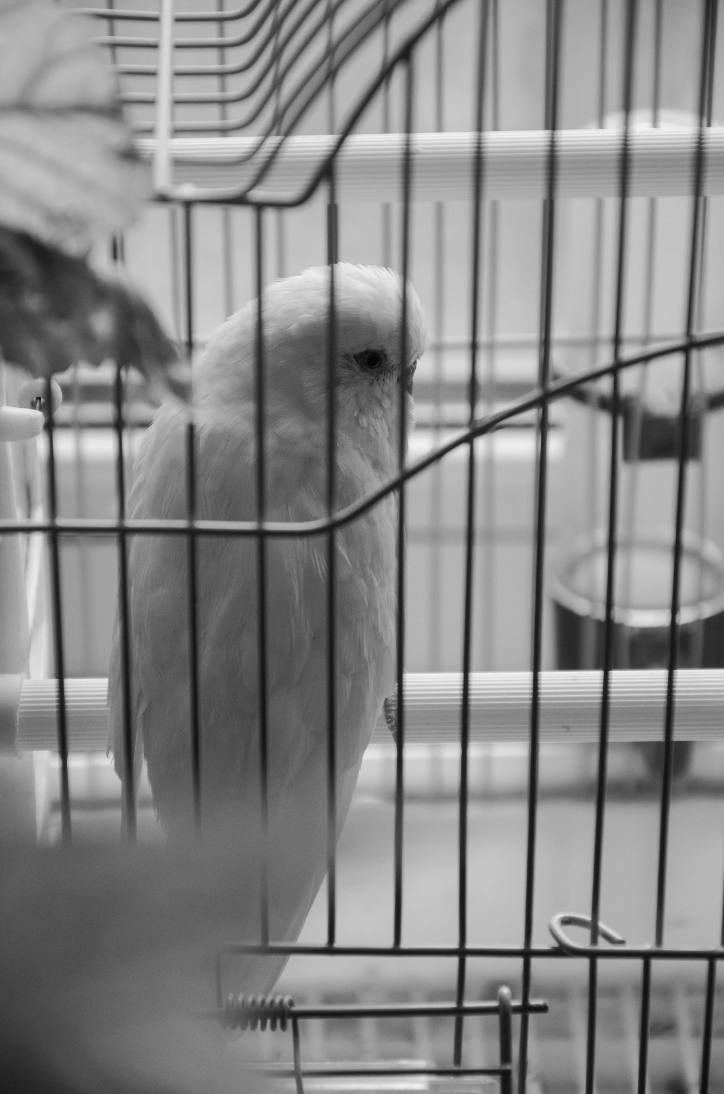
For real, which is bigger: the black metal rod at (399, 494) or the wire spring coil at (256, 1012)? Answer: The black metal rod.
